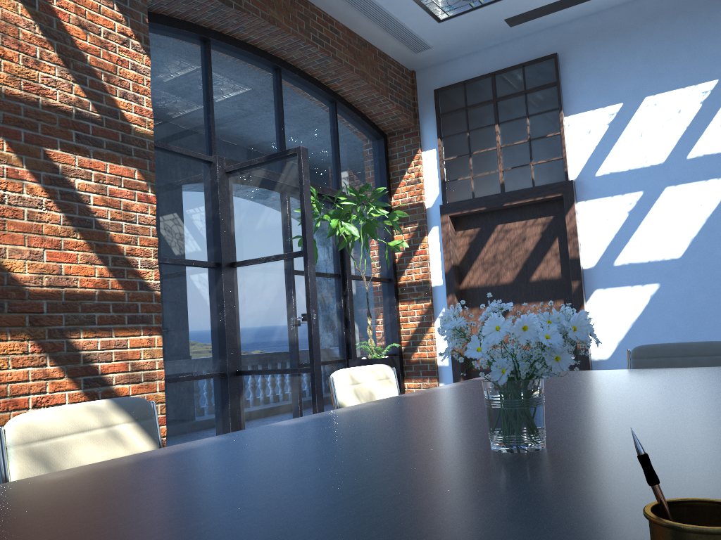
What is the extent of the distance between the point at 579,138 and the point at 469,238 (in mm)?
1454

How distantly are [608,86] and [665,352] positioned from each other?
137 inches

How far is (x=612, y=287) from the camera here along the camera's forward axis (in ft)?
19.0

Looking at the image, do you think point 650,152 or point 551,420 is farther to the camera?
point 650,152

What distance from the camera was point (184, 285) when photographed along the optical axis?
4.50 m

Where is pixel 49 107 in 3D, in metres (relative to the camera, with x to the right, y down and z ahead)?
(-1.62, -0.98, 3.25)

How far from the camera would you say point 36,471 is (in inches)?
59.7

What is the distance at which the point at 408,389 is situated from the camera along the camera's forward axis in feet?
22.5

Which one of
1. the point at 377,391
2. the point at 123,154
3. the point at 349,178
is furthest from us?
the point at 349,178

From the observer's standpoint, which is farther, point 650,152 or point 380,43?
point 380,43

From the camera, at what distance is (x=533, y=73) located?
6201mm

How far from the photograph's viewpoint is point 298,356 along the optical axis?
446cm

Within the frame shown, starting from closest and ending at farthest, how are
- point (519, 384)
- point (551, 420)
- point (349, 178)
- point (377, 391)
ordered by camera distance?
point (519, 384)
point (551, 420)
point (377, 391)
point (349, 178)

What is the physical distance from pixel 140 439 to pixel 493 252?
5132 millimetres

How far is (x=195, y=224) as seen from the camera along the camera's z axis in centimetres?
465

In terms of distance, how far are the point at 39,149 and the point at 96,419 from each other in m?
2.02

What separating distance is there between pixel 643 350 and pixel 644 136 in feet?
10.1

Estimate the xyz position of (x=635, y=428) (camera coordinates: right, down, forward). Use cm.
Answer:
(61, 30, 138)

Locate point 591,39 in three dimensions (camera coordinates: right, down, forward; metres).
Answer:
(2.21, -2.44, 5.95)

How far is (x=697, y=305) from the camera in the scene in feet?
17.7

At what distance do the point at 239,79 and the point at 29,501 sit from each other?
4.71 meters

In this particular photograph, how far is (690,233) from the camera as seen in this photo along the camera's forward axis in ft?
17.9

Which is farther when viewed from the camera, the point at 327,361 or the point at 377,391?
the point at 327,361
